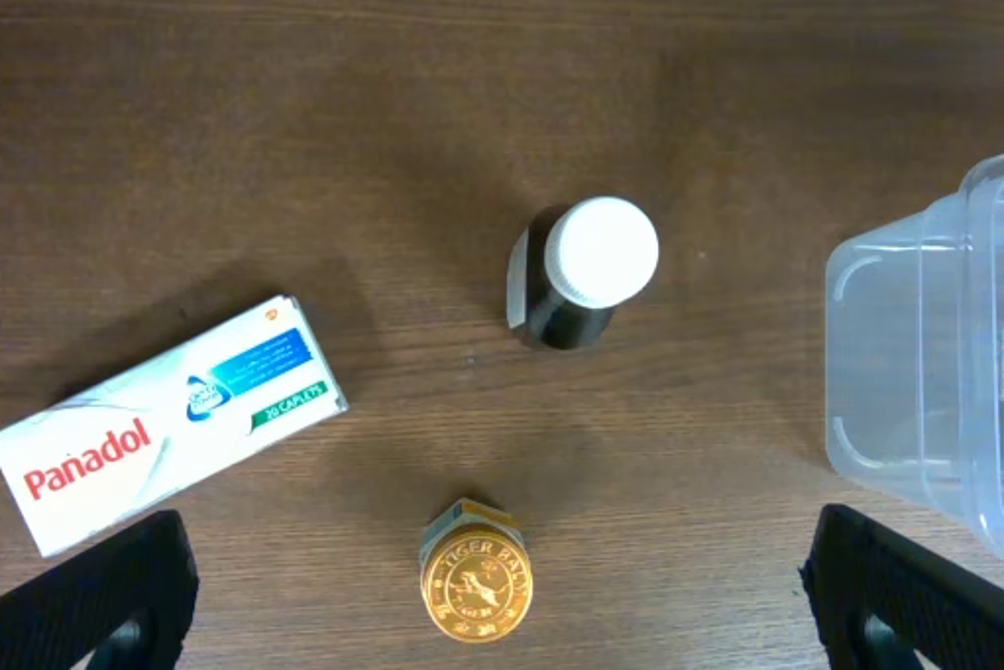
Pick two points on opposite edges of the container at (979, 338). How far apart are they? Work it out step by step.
Physical size ≈ 12.6 cm
Endpoints: (979, 166), (979, 537)
Apparent size = 537 - 166 = 371 px
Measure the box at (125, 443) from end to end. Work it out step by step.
Physical size ≈ 12.3 cm
Endpoints: (16, 497), (320, 349)
Apparent size = sqrt((320 - 16)^2 + (497 - 349)^2) = 338 px
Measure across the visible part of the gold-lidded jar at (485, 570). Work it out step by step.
Physical size ≈ 3.9 cm
Endpoints: (421, 570), (531, 570)
Apparent size = 531 - 421 = 110 px
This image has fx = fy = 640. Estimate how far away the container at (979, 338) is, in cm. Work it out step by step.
Distance from the camera = focal length * physical size / apparent size = 640 * 12.6 / 371 = 21.7 cm
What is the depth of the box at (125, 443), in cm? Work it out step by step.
Distance from the camera = focal length * physical size / apparent size = 640 * 12.3 / 338 = 23.3 cm
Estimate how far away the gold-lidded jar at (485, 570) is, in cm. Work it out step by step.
Distance from the camera = focal length * physical size / apparent size = 640 * 3.9 / 110 = 22.7 cm
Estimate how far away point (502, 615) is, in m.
0.225
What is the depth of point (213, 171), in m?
0.279
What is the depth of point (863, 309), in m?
0.287
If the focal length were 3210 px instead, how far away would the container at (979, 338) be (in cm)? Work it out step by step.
Distance from the camera = focal length * physical size / apparent size = 3210 * 12.6 / 371 = 109.0 cm
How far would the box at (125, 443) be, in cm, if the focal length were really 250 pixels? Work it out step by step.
Distance from the camera = focal length * physical size / apparent size = 250 * 12.3 / 338 = 9.1 cm
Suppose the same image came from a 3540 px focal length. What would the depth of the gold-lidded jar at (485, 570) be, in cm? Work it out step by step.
Distance from the camera = focal length * physical size / apparent size = 3540 * 3.9 / 110 = 125.5 cm
